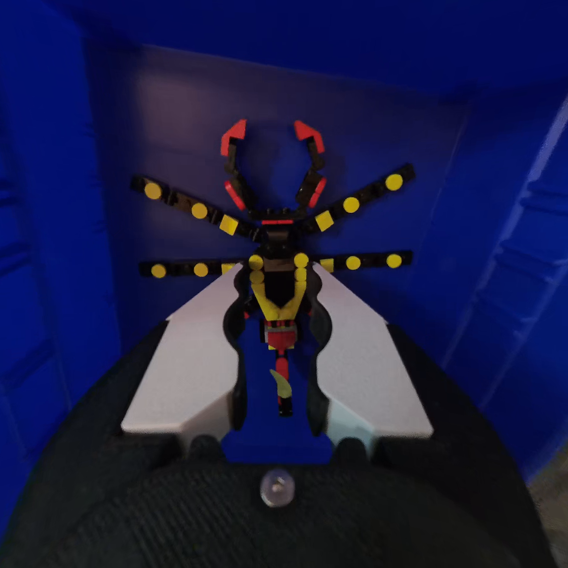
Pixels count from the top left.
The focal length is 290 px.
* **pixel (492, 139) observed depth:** 13 centimeters
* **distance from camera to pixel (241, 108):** 14 centimeters
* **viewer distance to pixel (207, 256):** 17 centimeters
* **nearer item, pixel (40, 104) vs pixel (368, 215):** Pixel (40, 104)
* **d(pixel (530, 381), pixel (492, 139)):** 10 centimeters
